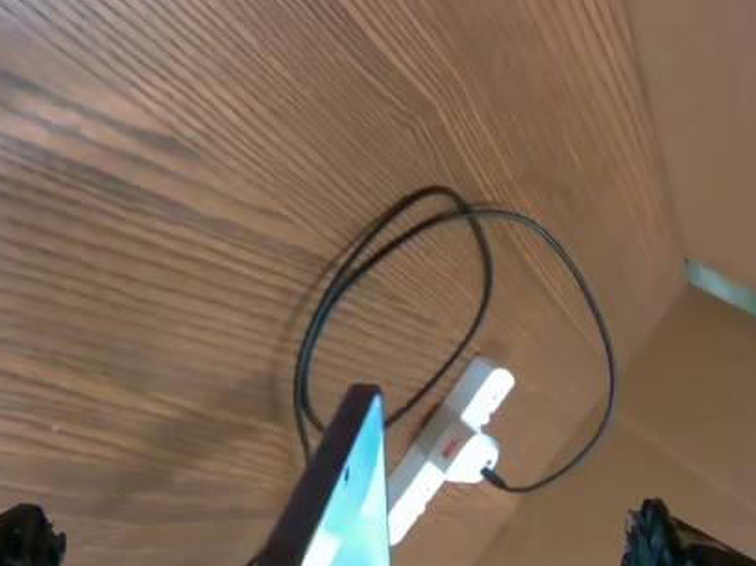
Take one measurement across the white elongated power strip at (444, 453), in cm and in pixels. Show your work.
True span ≈ 6.9 cm
Opposite edges: (418, 435), (481, 480)
Span in pixels = √((481 − 418)² + (480 − 435)²) = 77 px
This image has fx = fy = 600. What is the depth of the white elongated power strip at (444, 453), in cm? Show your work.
Distance = focal length × true span ÷ span in pixels = 600 × 6.9 ÷ 77 = 53.8 cm
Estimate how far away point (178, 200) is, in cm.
27.8
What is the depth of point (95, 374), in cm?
29.9
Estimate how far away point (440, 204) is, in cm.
40.1
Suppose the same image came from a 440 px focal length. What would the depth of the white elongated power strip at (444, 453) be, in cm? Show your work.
Distance = focal length × true span ÷ span in pixels = 440 × 6.9 ÷ 77 = 39.4 cm
